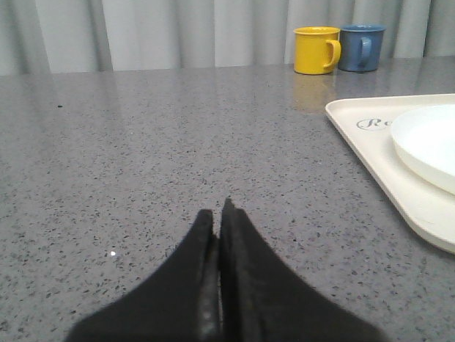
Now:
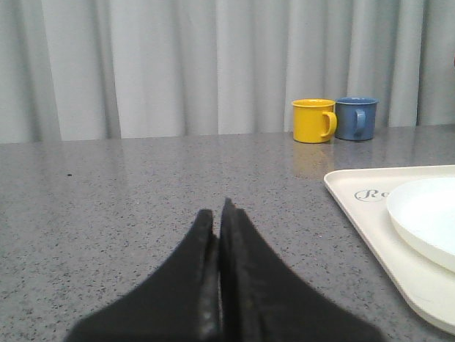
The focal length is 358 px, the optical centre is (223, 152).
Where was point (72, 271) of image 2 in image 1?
[66, 197]
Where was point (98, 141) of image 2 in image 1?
[89, 73]
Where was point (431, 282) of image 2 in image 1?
[433, 206]
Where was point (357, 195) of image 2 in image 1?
[359, 124]
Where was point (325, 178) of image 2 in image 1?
[327, 107]
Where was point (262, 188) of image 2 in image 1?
[261, 119]
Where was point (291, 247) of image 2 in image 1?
[289, 174]
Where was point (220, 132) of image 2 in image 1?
[217, 63]
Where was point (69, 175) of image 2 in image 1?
[60, 106]
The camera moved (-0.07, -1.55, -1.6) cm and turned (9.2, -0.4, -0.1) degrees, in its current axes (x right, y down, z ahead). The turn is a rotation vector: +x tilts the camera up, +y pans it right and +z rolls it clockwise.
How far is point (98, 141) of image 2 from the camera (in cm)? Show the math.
In image 1: (89, 73)
Lens distortion: small
Corrected for the turn = (89, 73) rotated by (-9.2, 0.4, 0.1) degrees = (95, 132)
Parallax in y = 132 - 141 = -9 px, too small to triangulate
Estimated depth ≈ 72.9 cm
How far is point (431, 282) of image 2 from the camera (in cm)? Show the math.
In image 1: (433, 206)
Lens distortion: small
Corrected for the turn = (433, 206) rotated by (-9.2, 0.4, 0.1) degrees = (444, 268)
Parallax in y = 268 - 282 = -14 px
Pixels from centre = 268 - 152 = 116 px
Depth = (focal length * move down - pixels from centre * move ahead) / parallax = (358 * (-1.55) - 116 * (-1.6)) / (-14) = (-554.9 - (-185.6)) / (-14) = -369.3 / (-14) = 26.4 cm
